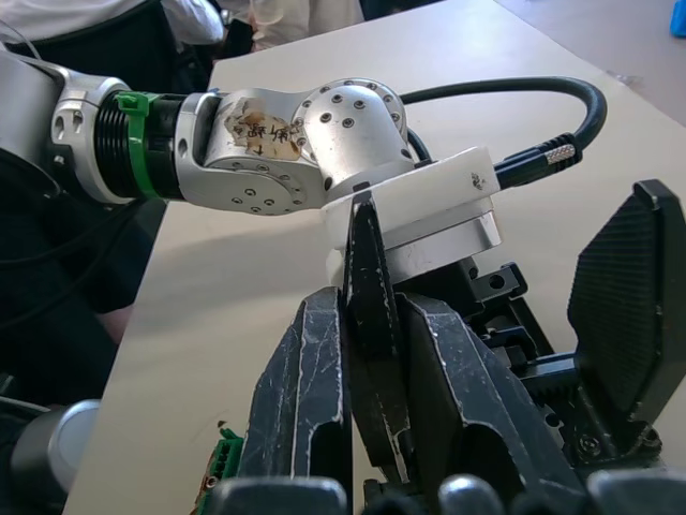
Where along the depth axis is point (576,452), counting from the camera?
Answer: ~10.9 centimeters.
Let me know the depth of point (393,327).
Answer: ~8.4 centimeters.
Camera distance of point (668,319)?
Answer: ~7.9 centimeters.
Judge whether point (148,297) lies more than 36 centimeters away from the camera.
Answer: No.
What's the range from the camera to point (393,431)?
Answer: ~9.0 centimeters.
